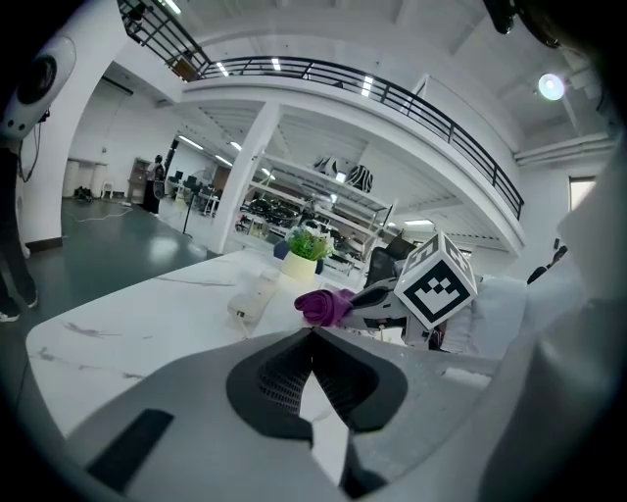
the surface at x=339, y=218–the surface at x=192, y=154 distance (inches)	227.4
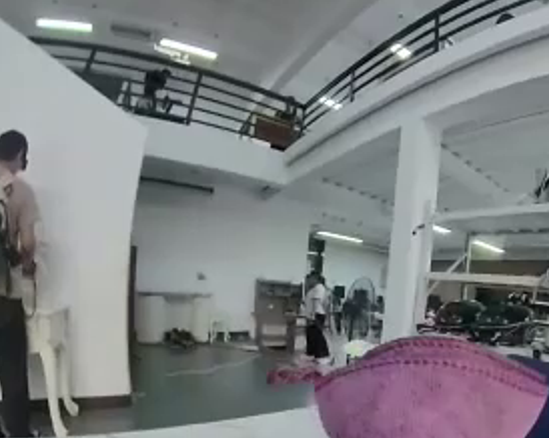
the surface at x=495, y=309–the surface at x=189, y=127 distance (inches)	157.9
